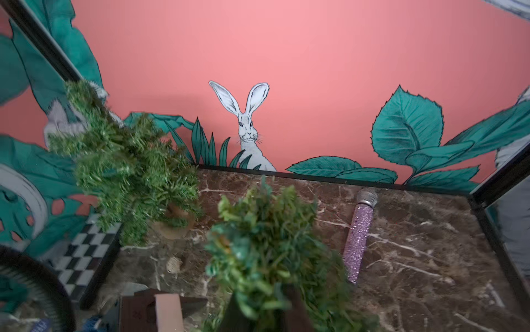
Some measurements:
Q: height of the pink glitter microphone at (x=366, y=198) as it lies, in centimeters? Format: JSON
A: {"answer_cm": 5}
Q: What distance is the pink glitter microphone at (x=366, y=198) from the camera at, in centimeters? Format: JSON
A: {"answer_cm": 49}
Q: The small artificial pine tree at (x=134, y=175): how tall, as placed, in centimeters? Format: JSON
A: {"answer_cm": 38}
